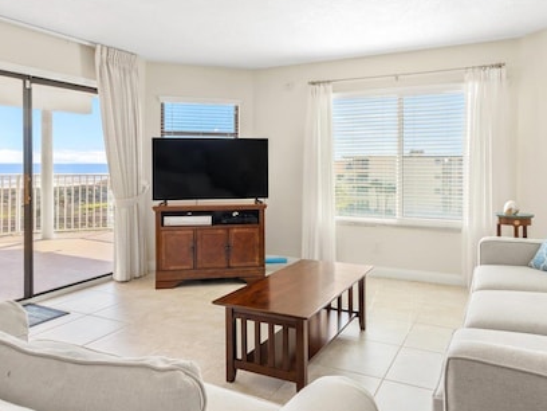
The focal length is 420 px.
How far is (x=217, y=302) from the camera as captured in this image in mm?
2490

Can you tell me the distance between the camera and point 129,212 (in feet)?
15.5

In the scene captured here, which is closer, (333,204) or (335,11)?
(335,11)

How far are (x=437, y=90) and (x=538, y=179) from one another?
4.33ft

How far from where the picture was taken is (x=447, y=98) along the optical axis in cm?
434

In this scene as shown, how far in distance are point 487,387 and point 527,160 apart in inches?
136

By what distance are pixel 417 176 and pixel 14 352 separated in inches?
170

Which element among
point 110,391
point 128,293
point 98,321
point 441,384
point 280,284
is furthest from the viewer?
point 128,293

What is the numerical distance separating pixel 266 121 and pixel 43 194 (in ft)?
8.66

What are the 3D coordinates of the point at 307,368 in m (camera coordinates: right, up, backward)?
(0.20, -0.93, -2.47)

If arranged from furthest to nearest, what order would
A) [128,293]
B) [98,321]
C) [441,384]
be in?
[128,293] → [98,321] → [441,384]

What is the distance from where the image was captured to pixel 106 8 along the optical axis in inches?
129

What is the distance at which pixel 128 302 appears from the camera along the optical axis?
401 centimetres

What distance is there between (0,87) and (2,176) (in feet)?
2.68

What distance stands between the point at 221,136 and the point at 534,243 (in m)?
3.62

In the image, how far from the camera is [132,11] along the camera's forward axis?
3334mm

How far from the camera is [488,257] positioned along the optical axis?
314 cm

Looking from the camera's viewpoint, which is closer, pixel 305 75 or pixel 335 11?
pixel 335 11

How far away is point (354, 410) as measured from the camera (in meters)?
1.04

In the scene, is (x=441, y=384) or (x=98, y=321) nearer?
(x=441, y=384)

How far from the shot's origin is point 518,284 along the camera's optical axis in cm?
256

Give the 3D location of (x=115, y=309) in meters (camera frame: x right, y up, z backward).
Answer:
(-1.38, -0.91, -3.83)

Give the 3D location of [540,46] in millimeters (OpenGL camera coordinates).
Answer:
(2494, 1481, -3746)
